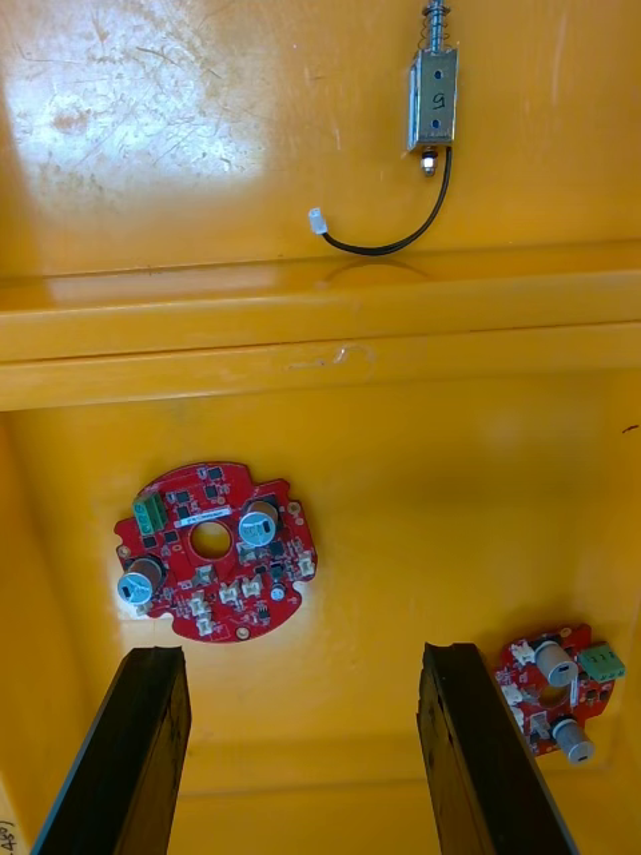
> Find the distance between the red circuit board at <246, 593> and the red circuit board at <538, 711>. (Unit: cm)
about 17.6 cm
